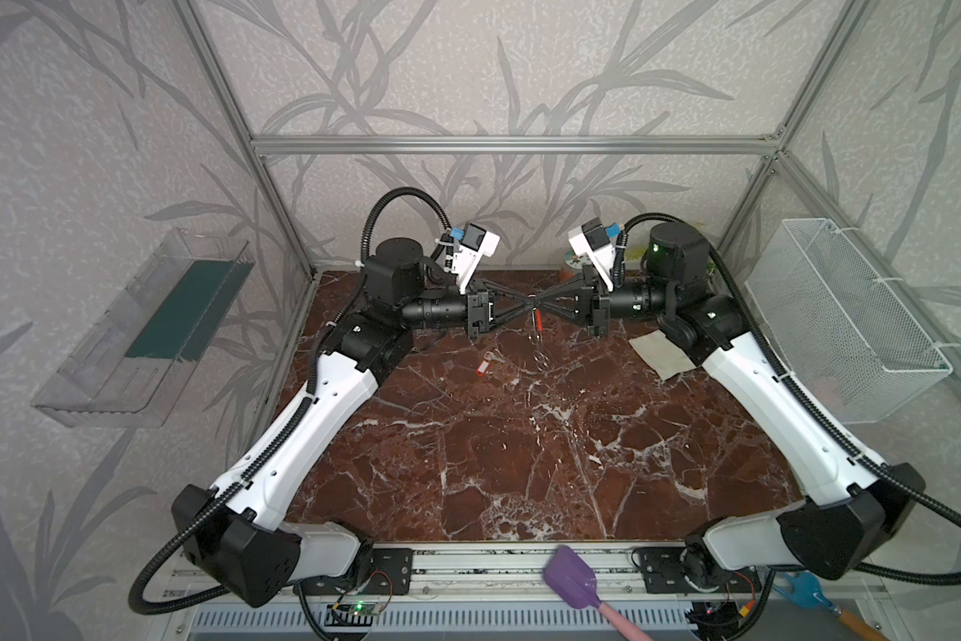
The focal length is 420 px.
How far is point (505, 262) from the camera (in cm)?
127.4
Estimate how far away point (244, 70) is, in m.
0.859
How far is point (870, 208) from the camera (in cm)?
77.2
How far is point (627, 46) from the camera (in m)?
0.842
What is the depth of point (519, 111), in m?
0.939
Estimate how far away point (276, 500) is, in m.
0.412
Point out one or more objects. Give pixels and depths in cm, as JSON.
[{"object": "key with red tag", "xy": [489, 357], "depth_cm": 105.0}, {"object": "white wire mesh basket", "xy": [864, 352], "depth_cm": 63.1}, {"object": "purple pink toy shovel", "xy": [567, 576], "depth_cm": 73.6}]
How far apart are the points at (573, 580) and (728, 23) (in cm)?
106.2
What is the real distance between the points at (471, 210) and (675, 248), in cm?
71.1
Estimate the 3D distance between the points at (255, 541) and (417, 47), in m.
0.859
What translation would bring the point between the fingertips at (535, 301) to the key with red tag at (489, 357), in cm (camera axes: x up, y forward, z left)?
-13.4, 43.7, 7.1
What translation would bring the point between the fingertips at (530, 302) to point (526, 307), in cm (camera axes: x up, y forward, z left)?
-0.7, -0.9, 0.7
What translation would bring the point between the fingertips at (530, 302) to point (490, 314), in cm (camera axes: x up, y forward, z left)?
-1.6, -2.4, 5.8
